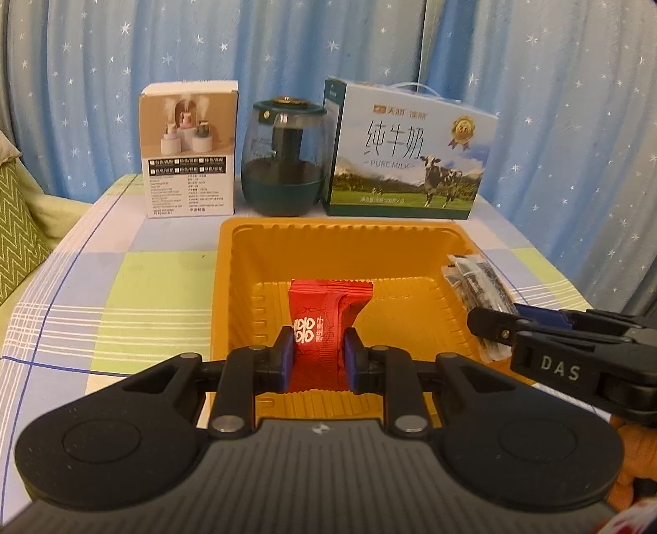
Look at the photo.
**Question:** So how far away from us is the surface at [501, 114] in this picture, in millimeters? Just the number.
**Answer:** 593

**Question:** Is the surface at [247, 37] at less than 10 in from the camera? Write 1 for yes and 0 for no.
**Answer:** 0

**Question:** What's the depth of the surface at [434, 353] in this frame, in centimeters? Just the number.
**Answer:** 29.2

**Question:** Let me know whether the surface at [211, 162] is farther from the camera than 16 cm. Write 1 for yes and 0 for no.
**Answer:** 1

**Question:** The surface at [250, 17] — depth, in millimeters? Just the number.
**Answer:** 515

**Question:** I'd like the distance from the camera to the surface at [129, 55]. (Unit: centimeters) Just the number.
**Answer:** 54.3

